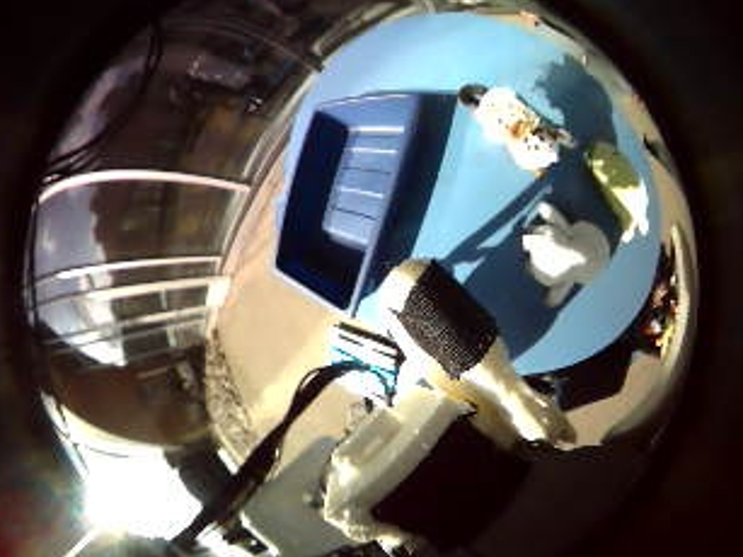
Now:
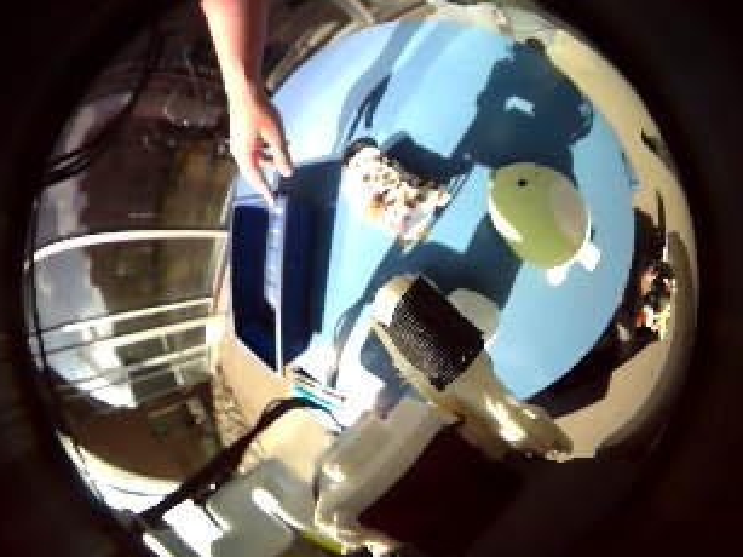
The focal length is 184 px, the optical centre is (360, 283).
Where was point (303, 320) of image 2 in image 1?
[385, 250]
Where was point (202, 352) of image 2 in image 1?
[199, 314]
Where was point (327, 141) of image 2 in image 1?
[436, 78]
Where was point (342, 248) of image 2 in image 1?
[454, 170]
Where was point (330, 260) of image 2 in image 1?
[436, 181]
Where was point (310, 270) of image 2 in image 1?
[408, 189]
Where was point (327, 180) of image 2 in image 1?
[437, 108]
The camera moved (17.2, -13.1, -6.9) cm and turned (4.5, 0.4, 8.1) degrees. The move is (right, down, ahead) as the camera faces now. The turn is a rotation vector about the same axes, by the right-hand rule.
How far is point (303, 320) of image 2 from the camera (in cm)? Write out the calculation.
Same point in image 1: (385, 250)
Lens distortion: small
Corrected for the turn = (385, 250) rotated by (-4.5, -0.4, -8.1) degrees = (380, 262)
Shift in x = 380 − 303 = 77 px
Pixels from centre = 380 − 360 = 20 px
Depth = (focal length × move right − pixels from centre × move ahead) / shift = (184 × 17.2 − 20 × (-6.9)) / 77 = (3164.8 − (-138)) / 77 = 3302.8 / 77 = 42.9 cm
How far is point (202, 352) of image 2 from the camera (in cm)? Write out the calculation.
Same point in image 1: (199, 314)
Lens distortion: too large to triangulate
Estimated depth ≈ 266.0 cm
